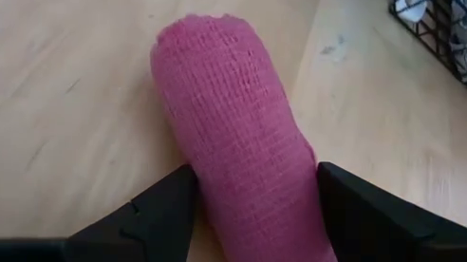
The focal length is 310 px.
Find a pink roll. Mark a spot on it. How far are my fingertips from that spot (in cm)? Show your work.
Where the fingertips would meet: at (256, 176), depth ≈ 10.9 cm
Pink roll: at (244, 144), depth ≈ 9.3 cm
Forward = object depth - fingertip depth = 9.3 - 10.9 = -1.6 cm
Right of the fingertips ≈ -0.5 cm
Down from the fingertips ≈ -1.2 cm
Straight-line distance = √(forward² + right² + down²) = √((-1.6)² + (-0.5)² + (-1.2)²) = 2.1 cm
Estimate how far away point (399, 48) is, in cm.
20.7
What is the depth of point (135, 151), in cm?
10.1
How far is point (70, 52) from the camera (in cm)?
9.9
